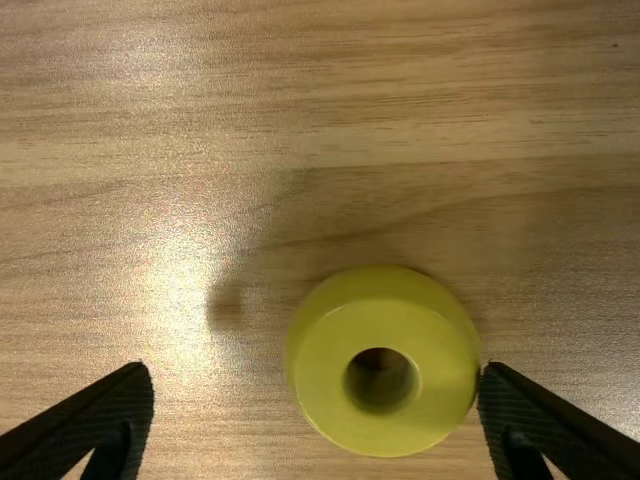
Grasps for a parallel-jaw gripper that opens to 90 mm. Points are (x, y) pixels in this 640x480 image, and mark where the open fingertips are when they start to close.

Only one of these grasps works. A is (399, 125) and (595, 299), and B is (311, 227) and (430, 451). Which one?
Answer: B

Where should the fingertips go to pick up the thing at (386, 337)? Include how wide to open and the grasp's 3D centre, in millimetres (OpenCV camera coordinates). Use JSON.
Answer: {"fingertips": [[250, 352], [510, 336]], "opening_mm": 69, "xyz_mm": [16, 27, 102]}

